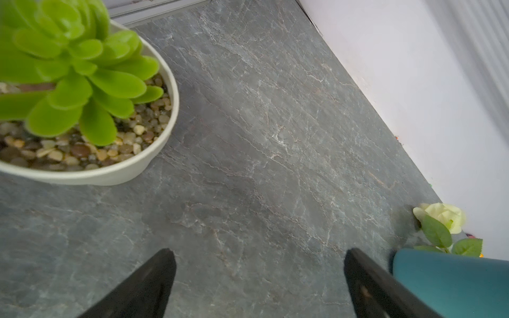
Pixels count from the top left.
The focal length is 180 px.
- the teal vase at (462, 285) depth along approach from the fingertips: 7.7 centimeters
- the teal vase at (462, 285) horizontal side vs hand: right
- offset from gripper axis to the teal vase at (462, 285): 27.5 centimeters to the right / 16.4 centimeters down
